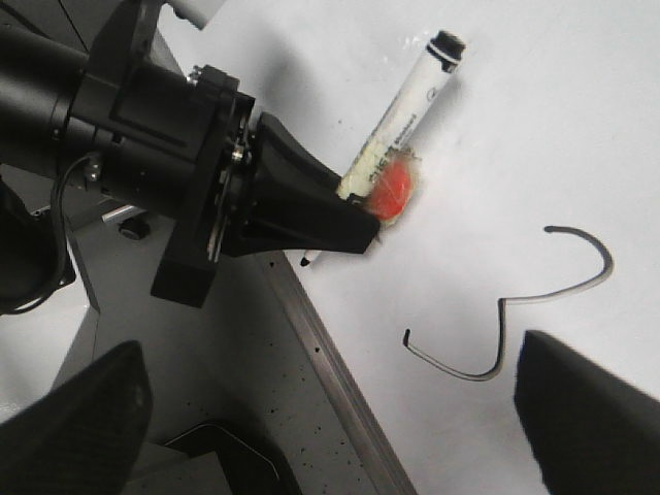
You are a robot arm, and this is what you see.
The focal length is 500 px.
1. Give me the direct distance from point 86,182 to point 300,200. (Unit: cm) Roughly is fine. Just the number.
9
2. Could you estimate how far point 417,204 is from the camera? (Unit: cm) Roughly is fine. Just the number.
26
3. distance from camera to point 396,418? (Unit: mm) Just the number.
264
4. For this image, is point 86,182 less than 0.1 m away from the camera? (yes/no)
no
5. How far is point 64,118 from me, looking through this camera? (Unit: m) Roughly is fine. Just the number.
0.19
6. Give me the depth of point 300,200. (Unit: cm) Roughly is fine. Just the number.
23
